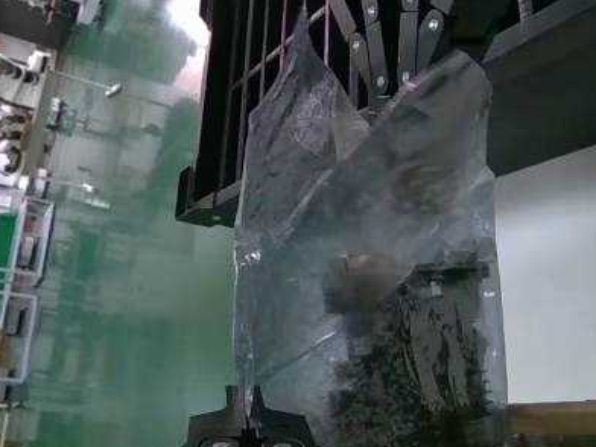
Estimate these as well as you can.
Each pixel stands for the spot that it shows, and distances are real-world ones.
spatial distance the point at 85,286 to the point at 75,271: 0.52 m
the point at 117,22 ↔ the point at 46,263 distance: 2.78 m
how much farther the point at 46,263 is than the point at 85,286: 1.67 m
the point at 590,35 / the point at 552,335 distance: 0.21 m
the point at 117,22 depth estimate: 5.78 m
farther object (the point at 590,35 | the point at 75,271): the point at 75,271
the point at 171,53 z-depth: 4.06 m
